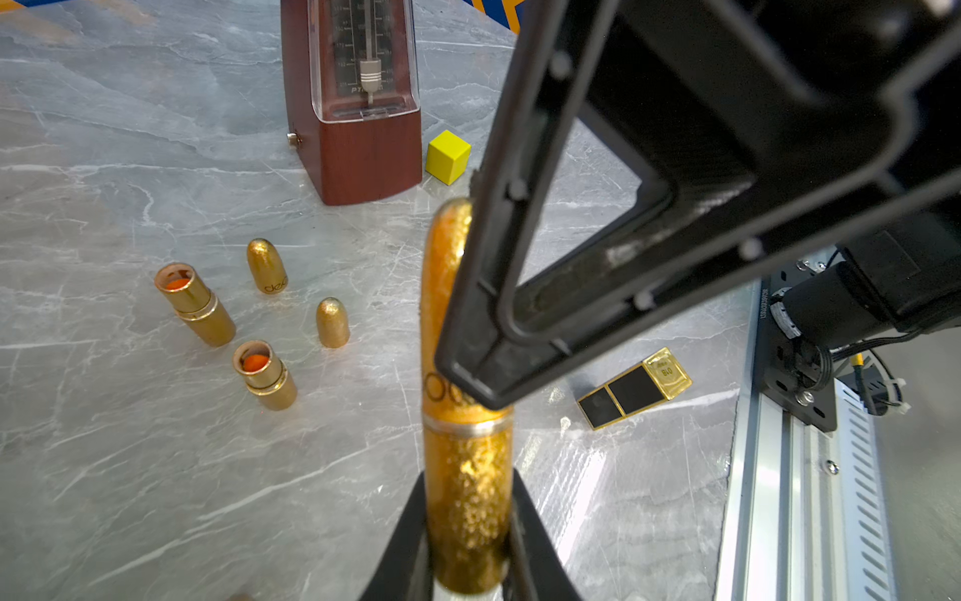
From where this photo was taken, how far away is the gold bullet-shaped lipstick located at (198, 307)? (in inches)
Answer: 6.9in
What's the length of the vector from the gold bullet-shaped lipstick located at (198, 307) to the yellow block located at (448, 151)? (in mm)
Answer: 219mm
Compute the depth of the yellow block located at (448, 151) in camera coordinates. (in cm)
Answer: 30.6cm
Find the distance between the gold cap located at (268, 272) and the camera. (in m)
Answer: 0.217m
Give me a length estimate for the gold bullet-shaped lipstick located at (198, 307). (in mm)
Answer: 56mm
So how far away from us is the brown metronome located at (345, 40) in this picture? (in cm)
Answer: 21.5cm
